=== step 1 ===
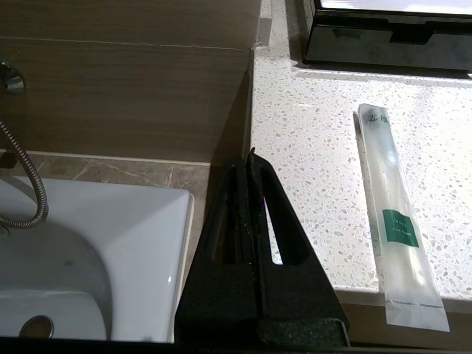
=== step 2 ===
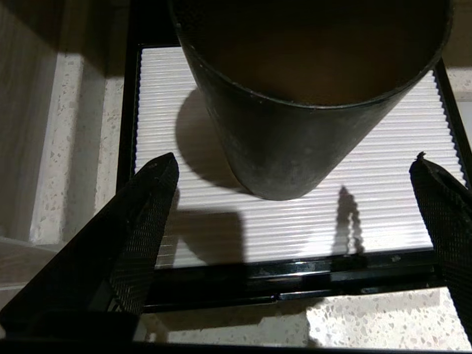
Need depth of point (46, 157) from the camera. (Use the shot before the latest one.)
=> 0.623 m, roughly.
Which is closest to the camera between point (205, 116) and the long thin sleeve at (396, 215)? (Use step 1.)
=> I'd say the long thin sleeve at (396, 215).
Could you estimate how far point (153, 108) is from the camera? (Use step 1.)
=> Depth: 0.518 m.
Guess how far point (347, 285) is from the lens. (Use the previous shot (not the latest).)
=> About 0.241 m.
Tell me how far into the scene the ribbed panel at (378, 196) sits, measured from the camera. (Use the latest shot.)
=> 0.179 m.
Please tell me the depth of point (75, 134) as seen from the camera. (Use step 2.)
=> The depth is 0.236 m.
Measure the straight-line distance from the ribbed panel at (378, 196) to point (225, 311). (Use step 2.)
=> Just about 0.130 m.
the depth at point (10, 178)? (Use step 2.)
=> 0.192 m or so.
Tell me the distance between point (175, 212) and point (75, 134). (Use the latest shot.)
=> Around 0.108 m.
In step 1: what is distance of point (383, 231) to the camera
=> Close to 0.263 m.
